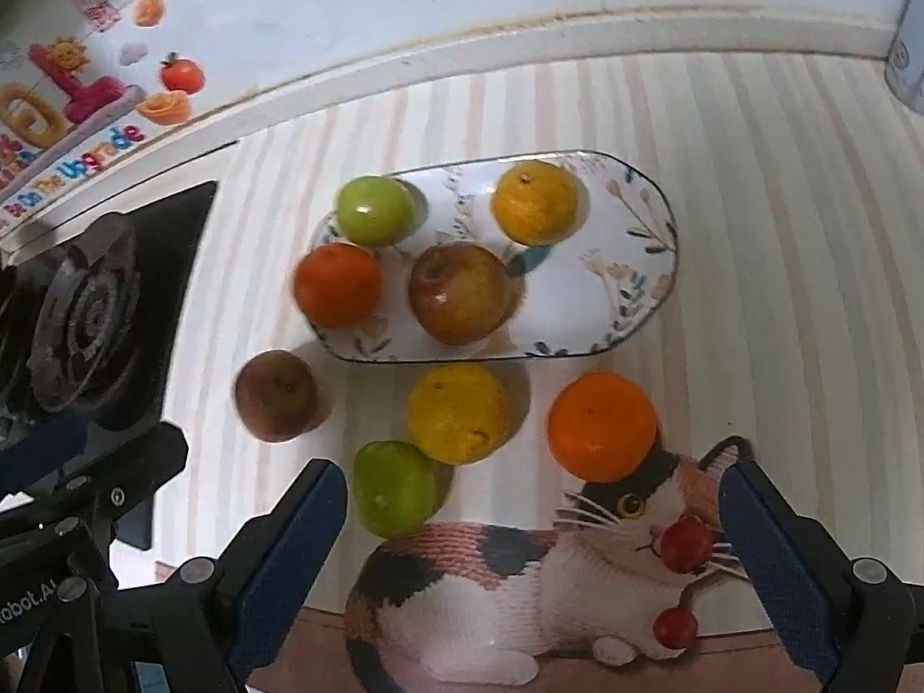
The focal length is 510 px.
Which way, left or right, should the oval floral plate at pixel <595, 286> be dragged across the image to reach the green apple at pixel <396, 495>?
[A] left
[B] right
A
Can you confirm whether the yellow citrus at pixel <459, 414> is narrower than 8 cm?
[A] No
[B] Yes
B
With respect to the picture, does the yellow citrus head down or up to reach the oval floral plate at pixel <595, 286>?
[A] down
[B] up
B
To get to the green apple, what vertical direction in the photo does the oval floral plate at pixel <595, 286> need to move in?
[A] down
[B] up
A
